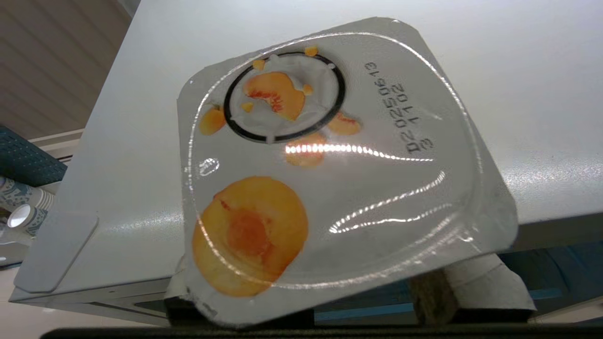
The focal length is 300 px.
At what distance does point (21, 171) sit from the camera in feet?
2.300

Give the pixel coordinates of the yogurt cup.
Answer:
[330,160]

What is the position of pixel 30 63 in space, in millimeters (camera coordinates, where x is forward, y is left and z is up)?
(764, 685, 269)

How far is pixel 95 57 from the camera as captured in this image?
76.3 centimetres

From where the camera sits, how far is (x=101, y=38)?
2.349 ft

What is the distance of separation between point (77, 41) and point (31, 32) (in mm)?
86

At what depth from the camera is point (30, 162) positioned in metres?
0.682

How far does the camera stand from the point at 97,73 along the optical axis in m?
0.808

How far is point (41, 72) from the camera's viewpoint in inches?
31.10

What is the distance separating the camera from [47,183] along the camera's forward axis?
2.453ft

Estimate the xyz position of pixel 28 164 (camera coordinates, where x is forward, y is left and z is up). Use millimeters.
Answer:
(685, 621, 15)

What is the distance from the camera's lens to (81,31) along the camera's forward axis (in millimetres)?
696

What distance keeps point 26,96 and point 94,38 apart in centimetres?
34.0
